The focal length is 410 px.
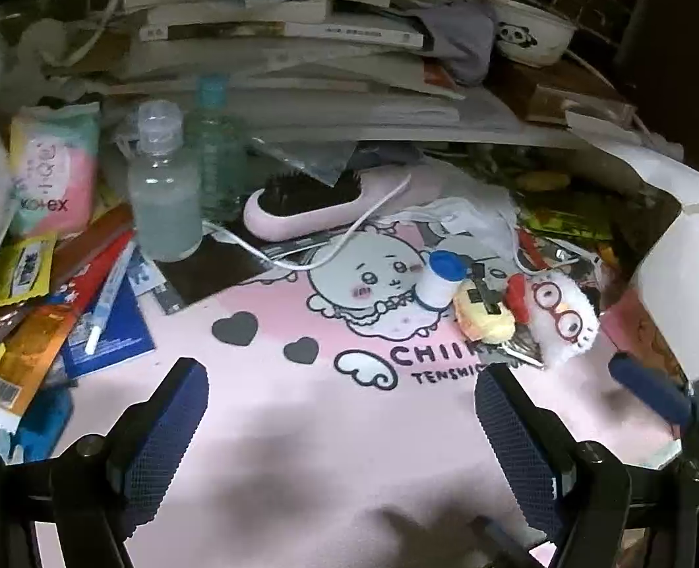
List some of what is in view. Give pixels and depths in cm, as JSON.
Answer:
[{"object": "yellow soft toy", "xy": [485, 313], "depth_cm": 26.8}, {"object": "blue cap", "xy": [446, 263], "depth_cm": 27.5}, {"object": "pink desk mat", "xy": [270, 402], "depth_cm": 21.4}, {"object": "white plush toy", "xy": [562, 316], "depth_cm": 25.4}, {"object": "pastel pack", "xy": [53, 168], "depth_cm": 21.0}]

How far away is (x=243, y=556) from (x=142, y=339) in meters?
0.135

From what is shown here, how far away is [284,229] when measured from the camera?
0.939ft

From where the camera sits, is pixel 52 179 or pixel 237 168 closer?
pixel 52 179

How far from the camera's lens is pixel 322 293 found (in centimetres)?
27.7

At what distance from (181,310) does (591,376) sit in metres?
0.306

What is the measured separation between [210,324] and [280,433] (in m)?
0.081

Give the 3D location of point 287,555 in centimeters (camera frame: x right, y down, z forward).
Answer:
(-2.8, 13.0, 16.0)

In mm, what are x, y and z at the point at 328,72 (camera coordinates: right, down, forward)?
(-16, -176, 306)

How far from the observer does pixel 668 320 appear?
21.9 centimetres

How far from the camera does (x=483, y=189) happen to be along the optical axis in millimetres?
403

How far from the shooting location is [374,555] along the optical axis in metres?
0.169

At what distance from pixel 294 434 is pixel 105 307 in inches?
5.28

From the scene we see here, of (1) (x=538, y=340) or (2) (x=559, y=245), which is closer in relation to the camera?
(1) (x=538, y=340)

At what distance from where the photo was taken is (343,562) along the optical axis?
0.537 feet

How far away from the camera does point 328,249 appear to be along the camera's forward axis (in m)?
0.308

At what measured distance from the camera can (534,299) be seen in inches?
10.54

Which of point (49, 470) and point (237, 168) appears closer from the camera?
point (49, 470)
